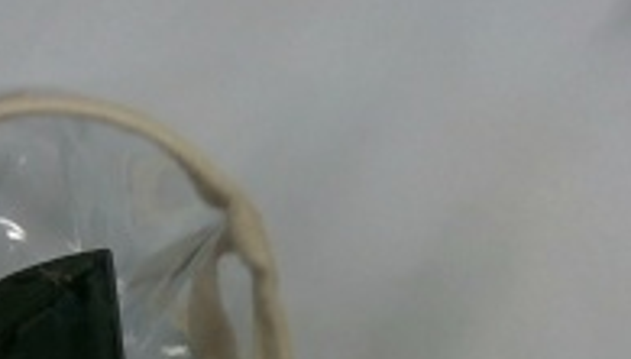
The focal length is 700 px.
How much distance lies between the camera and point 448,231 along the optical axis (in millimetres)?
324

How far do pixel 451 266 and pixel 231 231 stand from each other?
10.3 cm

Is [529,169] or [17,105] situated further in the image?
[17,105]

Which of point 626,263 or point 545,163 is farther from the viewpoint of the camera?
point 545,163

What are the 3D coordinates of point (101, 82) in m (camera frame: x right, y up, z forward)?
(-0.105, 0.048, 0.376)

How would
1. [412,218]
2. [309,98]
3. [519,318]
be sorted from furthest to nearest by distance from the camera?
[309,98], [412,218], [519,318]

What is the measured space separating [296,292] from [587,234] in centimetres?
13.8

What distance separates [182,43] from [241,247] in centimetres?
12.2

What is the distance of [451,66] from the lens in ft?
1.198

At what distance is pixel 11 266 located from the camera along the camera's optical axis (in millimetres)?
333

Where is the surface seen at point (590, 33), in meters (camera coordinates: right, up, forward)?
(0.147, 0.078, 0.368)

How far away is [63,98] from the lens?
14.71 inches

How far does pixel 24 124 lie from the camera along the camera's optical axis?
0.368 metres

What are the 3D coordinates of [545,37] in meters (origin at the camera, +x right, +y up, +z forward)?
(0.122, 0.075, 0.369)

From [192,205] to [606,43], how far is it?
0.751ft

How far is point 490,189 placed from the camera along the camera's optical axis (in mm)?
332

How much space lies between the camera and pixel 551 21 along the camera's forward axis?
1.226 feet

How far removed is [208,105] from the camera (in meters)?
0.366

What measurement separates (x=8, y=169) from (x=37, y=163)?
0.014 meters

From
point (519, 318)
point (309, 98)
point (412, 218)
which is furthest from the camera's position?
point (309, 98)

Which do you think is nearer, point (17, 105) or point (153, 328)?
point (153, 328)

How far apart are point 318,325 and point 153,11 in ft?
0.637

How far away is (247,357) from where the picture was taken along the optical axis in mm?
304
